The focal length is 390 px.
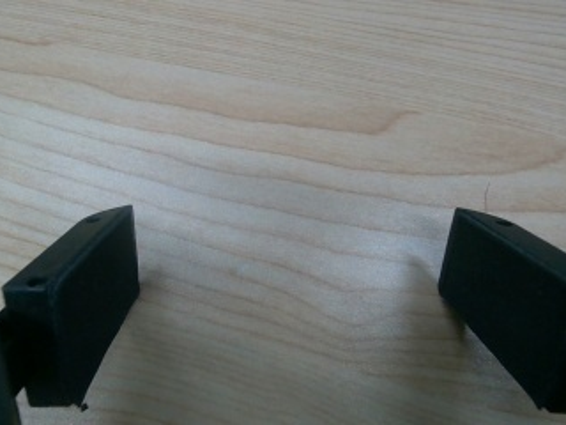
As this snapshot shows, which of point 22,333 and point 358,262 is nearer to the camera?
point 22,333

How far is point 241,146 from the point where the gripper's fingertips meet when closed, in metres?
0.030

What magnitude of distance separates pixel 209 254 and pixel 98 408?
0.144 feet

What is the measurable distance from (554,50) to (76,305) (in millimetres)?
173

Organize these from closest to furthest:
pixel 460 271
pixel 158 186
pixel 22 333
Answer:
pixel 22 333
pixel 460 271
pixel 158 186

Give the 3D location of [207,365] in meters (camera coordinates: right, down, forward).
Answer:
(-0.018, 0.036, 0.089)

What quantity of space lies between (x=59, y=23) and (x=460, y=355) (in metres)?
0.173

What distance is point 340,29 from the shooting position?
0.146 m

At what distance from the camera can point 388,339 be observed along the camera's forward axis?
95 mm

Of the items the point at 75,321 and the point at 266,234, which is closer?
the point at 75,321

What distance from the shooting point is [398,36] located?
0.146 metres

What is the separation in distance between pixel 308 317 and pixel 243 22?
0.370 feet

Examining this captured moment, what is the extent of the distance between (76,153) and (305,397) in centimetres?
9.5

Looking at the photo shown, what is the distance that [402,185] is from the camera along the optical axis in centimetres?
11.6

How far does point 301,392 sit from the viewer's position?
0.291ft

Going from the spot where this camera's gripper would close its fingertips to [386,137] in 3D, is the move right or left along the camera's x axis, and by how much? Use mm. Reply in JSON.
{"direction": "right", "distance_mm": 33}

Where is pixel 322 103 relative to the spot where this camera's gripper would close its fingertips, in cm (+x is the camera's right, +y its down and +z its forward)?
(1.4, -4.2, 1.6)

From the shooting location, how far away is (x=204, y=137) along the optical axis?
0.119 metres

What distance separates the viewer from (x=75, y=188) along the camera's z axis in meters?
0.108

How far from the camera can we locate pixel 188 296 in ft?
0.316

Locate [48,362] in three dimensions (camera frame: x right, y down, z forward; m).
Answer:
(-0.037, 0.024, 0.057)

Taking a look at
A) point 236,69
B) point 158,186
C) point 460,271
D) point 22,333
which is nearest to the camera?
point 22,333

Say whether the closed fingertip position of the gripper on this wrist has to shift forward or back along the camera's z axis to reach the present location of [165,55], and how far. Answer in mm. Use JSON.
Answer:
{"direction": "forward", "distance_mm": 23}

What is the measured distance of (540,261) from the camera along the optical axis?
0.221 feet

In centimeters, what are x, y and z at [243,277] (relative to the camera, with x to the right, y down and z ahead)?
(-1.1, 1.7, 10.0)

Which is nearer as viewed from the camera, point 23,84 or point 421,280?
point 421,280

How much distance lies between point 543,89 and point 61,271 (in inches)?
6.08
